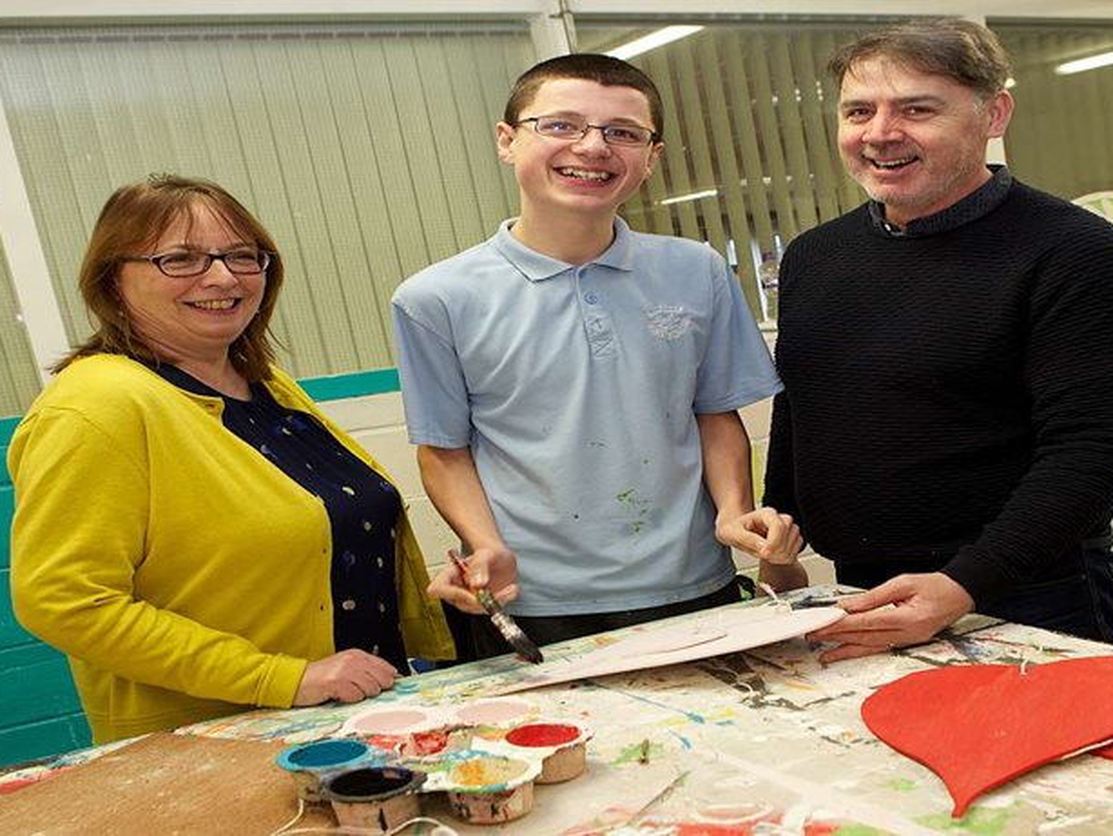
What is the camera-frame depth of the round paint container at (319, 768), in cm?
98.4
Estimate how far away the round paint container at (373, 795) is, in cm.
90.7
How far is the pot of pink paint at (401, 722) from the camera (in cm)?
113.6
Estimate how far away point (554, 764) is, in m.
0.972
